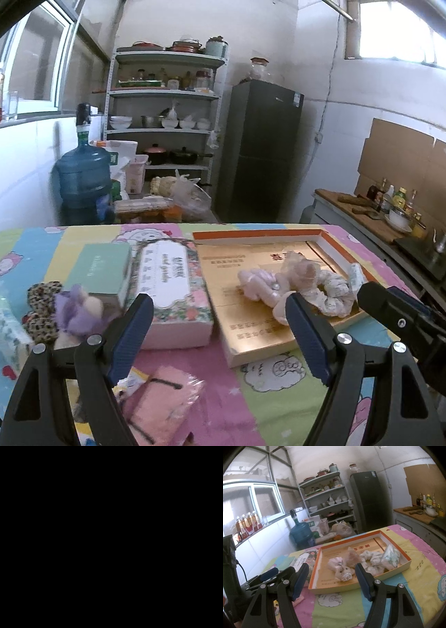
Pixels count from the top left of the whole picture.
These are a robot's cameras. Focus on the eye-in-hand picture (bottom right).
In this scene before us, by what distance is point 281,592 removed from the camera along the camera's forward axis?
56mm

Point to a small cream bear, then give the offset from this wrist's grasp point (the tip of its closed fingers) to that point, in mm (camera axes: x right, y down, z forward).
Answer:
(345, 570), offset (35, 42, 97)

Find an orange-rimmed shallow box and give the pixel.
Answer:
[408, 557]

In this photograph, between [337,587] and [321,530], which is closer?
[337,587]

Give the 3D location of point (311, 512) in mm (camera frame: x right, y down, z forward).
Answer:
(-485, -682, 1870)

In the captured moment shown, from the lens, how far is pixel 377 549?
11.74 inches

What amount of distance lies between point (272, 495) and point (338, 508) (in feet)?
5.063

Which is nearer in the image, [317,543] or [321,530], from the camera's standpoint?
[317,543]

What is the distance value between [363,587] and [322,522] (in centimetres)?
139.7

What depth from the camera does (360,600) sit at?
0.165 metres

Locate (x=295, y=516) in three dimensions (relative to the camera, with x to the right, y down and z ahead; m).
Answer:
(-0.457, -0.319, 0.960)

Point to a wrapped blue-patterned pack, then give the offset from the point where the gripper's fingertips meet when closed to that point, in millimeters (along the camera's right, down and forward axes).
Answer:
(391,556), offset (161, 3, 64)

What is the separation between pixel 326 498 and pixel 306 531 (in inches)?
53.24

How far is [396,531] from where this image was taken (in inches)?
14.09

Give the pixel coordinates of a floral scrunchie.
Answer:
(370, 557)

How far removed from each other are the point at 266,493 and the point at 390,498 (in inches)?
89.86

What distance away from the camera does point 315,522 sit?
1339 millimetres

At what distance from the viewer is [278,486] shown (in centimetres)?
102.2

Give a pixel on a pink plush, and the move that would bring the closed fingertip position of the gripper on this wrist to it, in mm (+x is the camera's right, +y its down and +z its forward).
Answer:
[335,562], offset (9, 28, 139)

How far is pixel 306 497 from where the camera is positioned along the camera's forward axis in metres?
1.716

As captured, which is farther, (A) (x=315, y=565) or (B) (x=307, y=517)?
(B) (x=307, y=517)

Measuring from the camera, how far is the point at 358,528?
2262 mm
